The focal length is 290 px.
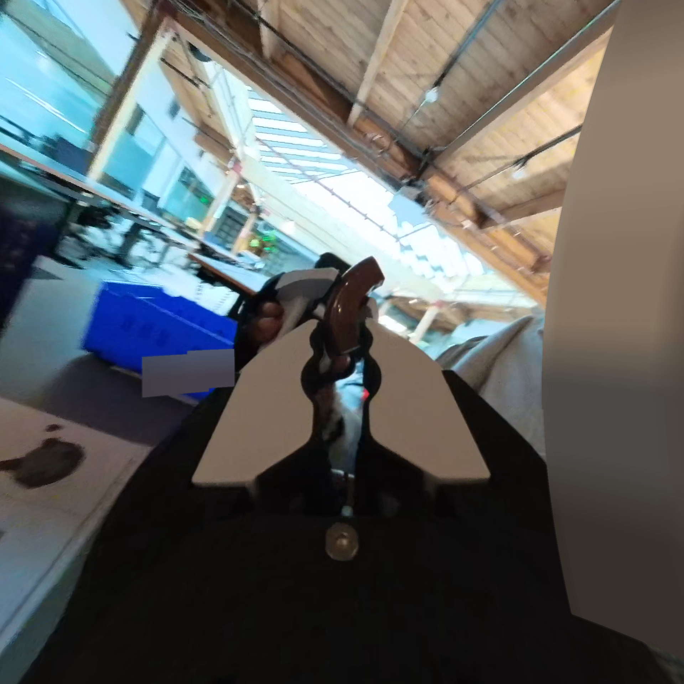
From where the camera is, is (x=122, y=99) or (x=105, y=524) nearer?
(x=105, y=524)

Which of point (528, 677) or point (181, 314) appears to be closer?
point (528, 677)

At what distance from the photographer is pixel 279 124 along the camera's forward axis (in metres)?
4.85

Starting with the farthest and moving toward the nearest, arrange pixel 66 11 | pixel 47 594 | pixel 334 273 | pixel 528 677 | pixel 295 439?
pixel 66 11 → pixel 47 594 → pixel 334 273 → pixel 295 439 → pixel 528 677

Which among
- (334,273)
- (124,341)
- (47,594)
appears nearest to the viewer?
(334,273)

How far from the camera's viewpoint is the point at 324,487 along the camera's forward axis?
0.869 feet

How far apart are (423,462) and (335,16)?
13.861 ft

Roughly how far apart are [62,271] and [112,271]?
3264mm

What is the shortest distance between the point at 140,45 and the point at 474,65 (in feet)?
12.33

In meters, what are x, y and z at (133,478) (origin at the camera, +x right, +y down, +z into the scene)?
(-0.047, 0.031, 0.064)

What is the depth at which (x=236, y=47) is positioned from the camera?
334.0 centimetres

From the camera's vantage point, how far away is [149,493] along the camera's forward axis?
6.1 centimetres

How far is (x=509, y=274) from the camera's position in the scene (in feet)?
14.01

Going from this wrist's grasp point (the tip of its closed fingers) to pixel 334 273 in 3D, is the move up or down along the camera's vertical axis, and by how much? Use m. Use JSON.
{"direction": "up", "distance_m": 0.025}

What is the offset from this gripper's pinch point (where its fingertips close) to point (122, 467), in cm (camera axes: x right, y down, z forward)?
(-20.7, 12.7, 12.7)

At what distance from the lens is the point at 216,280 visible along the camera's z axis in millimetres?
1887

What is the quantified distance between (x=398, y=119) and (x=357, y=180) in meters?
1.44

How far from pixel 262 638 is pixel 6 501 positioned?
280 mm

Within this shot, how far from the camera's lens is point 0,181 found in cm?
20.8

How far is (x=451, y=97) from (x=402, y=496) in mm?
3987

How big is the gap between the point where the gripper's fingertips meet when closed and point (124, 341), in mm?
396

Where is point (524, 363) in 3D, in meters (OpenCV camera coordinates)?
(0.202, 0.024, 0.318)

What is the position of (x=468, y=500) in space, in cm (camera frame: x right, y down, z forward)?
(2.6, 3.3, 5.9)

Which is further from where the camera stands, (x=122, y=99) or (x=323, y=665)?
(x=122, y=99)

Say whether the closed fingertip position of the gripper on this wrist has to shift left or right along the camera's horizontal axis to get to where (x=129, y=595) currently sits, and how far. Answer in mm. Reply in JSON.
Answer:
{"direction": "left", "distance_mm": 33}

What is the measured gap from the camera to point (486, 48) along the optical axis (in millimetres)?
2380

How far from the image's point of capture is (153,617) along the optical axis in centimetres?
4.2
